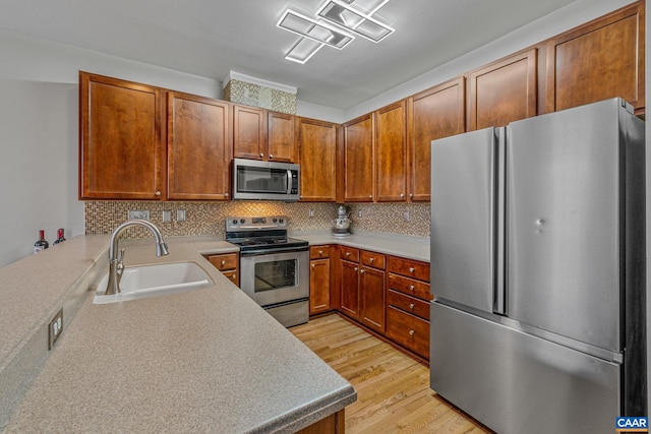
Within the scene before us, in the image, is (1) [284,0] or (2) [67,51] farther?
(2) [67,51]

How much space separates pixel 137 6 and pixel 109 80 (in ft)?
2.27

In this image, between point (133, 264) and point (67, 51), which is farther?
point (67, 51)

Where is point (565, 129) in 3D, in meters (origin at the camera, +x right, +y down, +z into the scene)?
(1.11, -0.40, 1.32)

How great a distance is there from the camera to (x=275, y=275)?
2.92 meters

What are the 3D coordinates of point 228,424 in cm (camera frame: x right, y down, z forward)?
(-17, 37, 50)

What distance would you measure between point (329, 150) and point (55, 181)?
106 inches

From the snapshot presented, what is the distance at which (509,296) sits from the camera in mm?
1515

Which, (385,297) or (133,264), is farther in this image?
(385,297)

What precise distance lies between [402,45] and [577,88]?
1.35m

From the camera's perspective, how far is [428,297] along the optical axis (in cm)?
224

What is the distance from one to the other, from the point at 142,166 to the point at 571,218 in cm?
302

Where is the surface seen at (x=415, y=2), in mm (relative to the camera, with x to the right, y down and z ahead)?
(615, -1467, 1950)

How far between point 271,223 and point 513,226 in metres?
2.54

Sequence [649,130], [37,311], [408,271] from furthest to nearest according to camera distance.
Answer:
[408,271]
[649,130]
[37,311]

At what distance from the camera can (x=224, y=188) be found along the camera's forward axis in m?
2.88

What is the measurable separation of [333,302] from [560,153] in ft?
8.42

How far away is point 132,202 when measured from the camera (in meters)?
2.74

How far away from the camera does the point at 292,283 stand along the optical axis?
302cm

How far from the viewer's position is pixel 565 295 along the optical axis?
1310 millimetres

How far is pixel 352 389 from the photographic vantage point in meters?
0.63

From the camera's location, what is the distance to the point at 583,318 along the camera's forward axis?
1.26 meters

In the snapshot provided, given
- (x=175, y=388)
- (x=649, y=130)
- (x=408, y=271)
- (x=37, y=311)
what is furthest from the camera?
(x=408, y=271)
